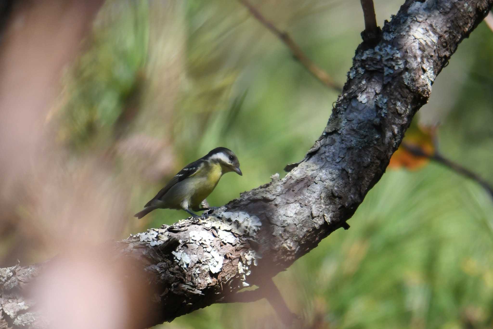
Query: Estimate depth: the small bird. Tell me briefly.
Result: That's 582 millimetres.
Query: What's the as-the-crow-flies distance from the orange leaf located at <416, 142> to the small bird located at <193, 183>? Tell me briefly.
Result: Best guess: 196 millimetres.
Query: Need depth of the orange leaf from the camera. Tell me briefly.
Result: About 564 millimetres from the camera.
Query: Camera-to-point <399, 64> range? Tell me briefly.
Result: It's 415 millimetres away.
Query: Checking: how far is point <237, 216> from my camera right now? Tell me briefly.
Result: Close to 390 millimetres.
